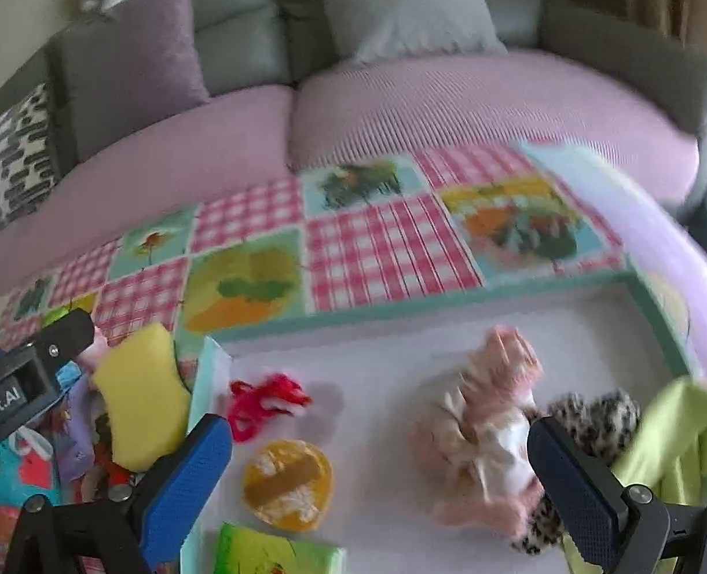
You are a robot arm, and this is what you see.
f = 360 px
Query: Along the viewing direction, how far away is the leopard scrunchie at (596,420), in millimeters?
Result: 125 mm.
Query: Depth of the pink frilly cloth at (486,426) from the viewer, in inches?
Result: 5.6 in.
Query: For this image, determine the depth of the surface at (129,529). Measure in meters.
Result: 0.052 m.
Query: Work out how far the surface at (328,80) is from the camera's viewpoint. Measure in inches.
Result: 26.3 in.
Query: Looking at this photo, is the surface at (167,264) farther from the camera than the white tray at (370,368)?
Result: Yes.
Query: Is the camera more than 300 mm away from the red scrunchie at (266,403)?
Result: No.
